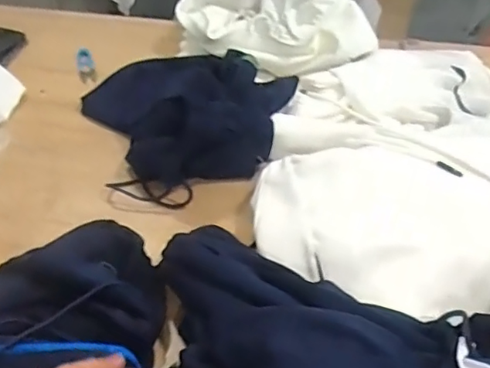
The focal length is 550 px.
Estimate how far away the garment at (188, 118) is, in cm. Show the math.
Edge pixels: (82, 97), (293, 95)
True size ~ 30.4 cm
Size in pixels = sqrt((293 - 82)**2 + (97 - 95)**2) = 211 px
Depth = focal length * true size / size in pixels = 550 * 30.4 / 211 = 79.2 cm
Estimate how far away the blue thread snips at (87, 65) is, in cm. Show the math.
Edge pixels: (81, 47), (86, 83)
True size ~ 6.5 cm
Size in pixels = sqrt((86 - 81)**2 + (83 - 47)**2) = 36 px
Depth = focal length * true size / size in pixels = 550 * 6.5 / 36 = 99.3 cm
